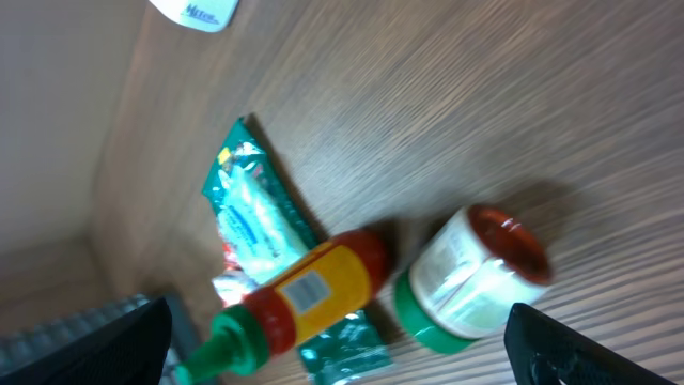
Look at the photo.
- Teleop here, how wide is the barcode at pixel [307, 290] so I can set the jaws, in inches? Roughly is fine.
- Roughly 1 inch.
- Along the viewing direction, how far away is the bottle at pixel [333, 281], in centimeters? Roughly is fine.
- Roughly 24 centimeters.
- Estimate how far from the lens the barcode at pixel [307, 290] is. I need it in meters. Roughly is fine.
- Roughly 0.23 meters.
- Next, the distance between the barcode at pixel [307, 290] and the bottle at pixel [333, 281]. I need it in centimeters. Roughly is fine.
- Roughly 2 centimeters.
